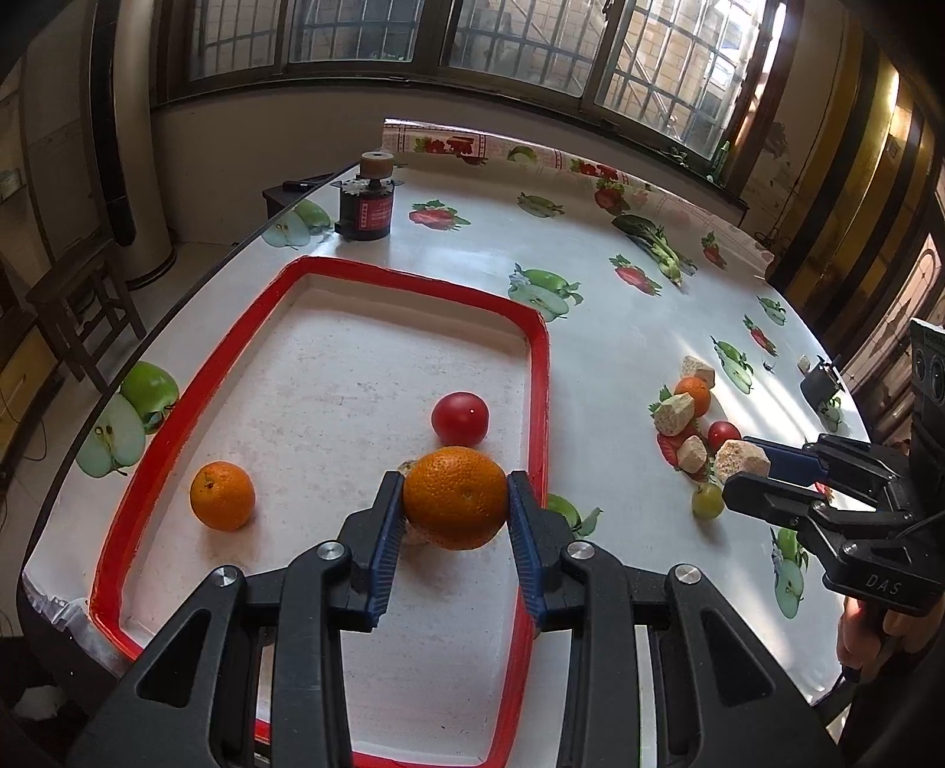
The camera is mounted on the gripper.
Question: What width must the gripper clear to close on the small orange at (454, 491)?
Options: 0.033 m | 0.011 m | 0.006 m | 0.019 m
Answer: 0.033 m

